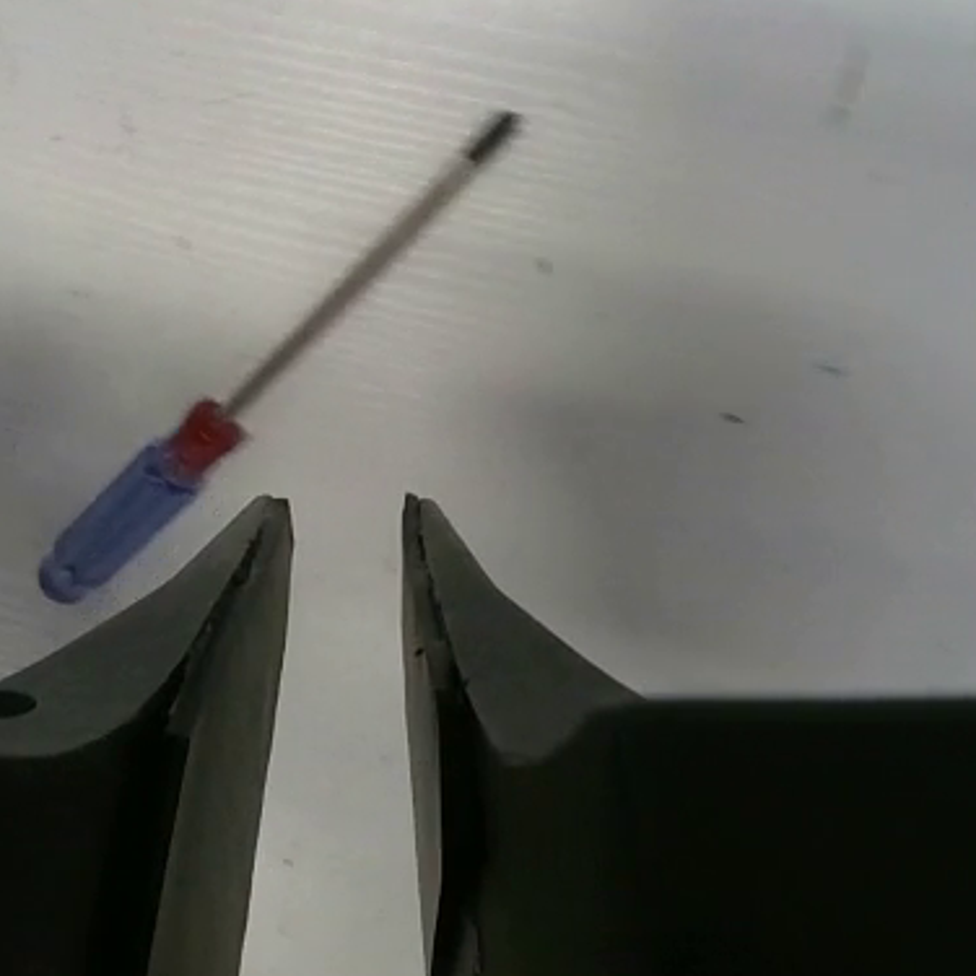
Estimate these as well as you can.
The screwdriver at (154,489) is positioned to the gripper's left.
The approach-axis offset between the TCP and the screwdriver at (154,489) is 2.5 inches.
